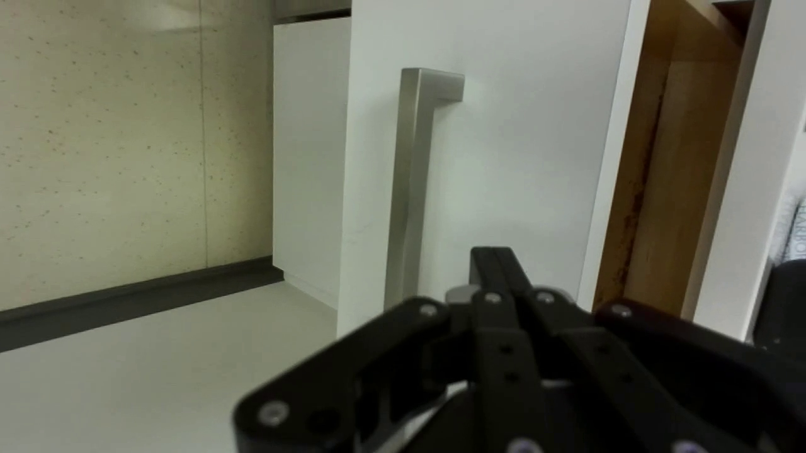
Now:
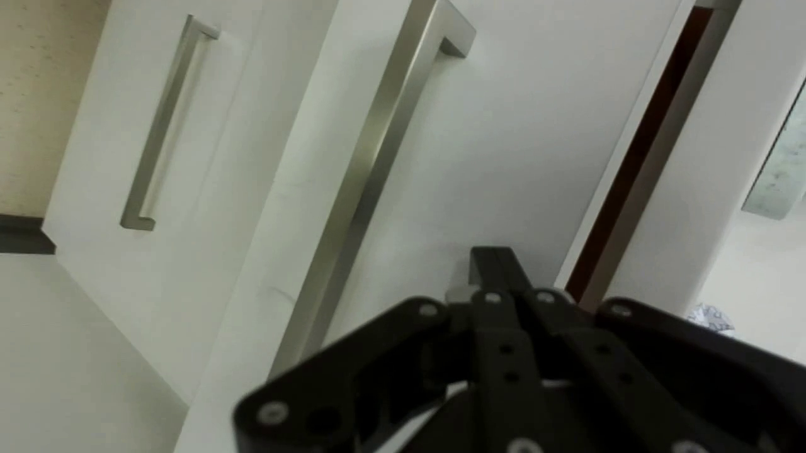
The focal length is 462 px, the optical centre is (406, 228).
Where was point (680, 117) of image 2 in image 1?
[747, 95]
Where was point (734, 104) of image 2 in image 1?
[782, 82]
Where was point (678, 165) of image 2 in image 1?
[752, 129]
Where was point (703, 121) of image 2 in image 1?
[763, 97]
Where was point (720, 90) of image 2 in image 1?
[771, 74]
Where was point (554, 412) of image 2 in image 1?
on the gripper
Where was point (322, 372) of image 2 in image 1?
on the gripper
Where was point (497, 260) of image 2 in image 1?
on the gripper
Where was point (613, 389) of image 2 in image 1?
on the gripper
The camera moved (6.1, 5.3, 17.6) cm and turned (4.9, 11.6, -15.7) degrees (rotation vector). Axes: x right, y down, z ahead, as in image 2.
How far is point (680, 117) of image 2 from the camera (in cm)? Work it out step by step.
Match in image 1: (747, 95)
Lens distortion: small
Without the rotation = (747, 95) rotated by (-4.9, -11.6, 15.7) degrees = (632, 222)
Shift in y = 222 - 117 = 105 px
Pixels from centre = 222 - 228 = -6 px
Depth = (focal length × move down - pixels from centre × move ahead) / shift = (462 × 5.3 - (-6) × 17.6) / 105 = (2448.6 - (-105.6)) / 105 = 2554.2 / 105 = 24.3 cm
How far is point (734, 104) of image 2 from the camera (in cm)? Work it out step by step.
Match in image 1: (782, 82)
Lens distortion: small
Without the rotation = (782, 82) rotated by (-4.9, -11.6, 15.7) degrees = (660, 220)
Shift in y = 220 - 104 = 116 px
Pixels from centre = 220 - 228 = -8 px
Depth = (focal length × move down - pixels from centre × move ahead) / shift = (462 × 5.3 - (-8) × 17.6) / 116 = (2448.6 - (-140.8)) / 116 = 2589.4 / 116 = 22.3 cm
